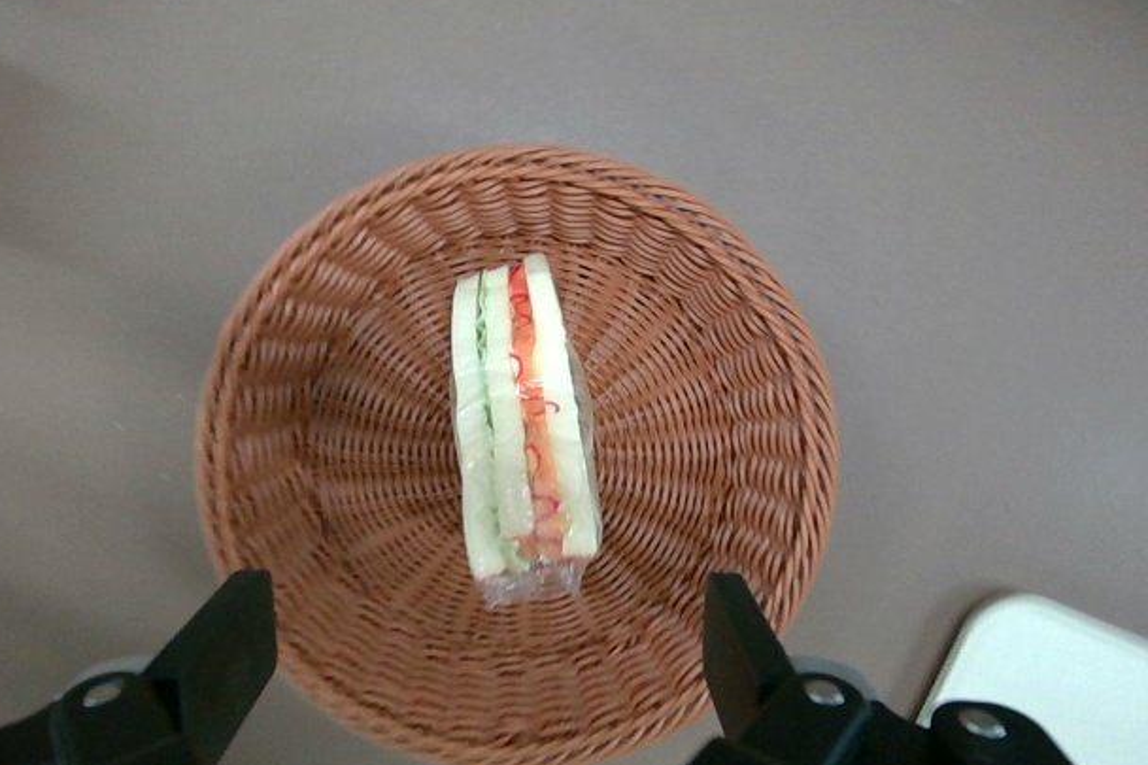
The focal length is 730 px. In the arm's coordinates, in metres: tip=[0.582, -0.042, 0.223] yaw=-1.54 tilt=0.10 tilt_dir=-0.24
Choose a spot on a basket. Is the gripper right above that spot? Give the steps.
Basket: pixel (318, 454)
Going straight down, the gripper lands at: (506, 469)
Gap right in the picture: about -0.099 m
Gap up in the picture: about -0.014 m (measured in the arm's xy plane; from this camera angle, the point appears above the landing spot)
Picture right, in the arm's axes = (cos(yaw), sin(yaw)) = (cos(-1.54), sin(-1.54)) = (0.031, -1.000)
Picture up, in the arm's axes = (-sin(yaw), cos(yaw)) = (1.000, 0.031)
Move = gap right * picture right + gap up * picture up = -0.099 * (0.031, -1.000) + (-0.014) * (1.000, 0.031) = (-0.017, 0.099) m
Goal = tip + move = (0.582, -0.042) + (-0.017, 0.099) = (0.565, 0.057) m
Length of the move = sqrt((-0.017)^2 + 0.099^2) = 0.100 m
Lined up (within 0.02 m)? 0.100 >= 0.02, so no
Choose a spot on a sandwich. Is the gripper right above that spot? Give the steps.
Sandwich: pixel (522, 435)
Going straight down, the gripper lands at: (506, 469)
Gap right in the picture: about 0.006 m
Gap up in the picture: about 0.011 m
Picture right, in the arm's axes = (cos(yaw), sin(yaw)) = (cos(-1.54), sin(-1.54)) = (0.031, -1.000)
Picture up, in the arm's axes = (-sin(yaw), cos(yaw)) = (1.000, 0.031)
Move = gap right * picture right + gap up * picture up = 0.006 * (0.031, -1.000) + 0.011 * (1.000, 0.031) = (0.011, -0.006) m
Goal = tip + move = (0.582, -0.042) + (0.011, -0.006) = (0.593, -0.048) m
Length of the move = sqrt(0.011^2 + (-0.006)^2) = 0.013 m
Lined up (within 0.02 m)? 0.013 < 0.02, so yes
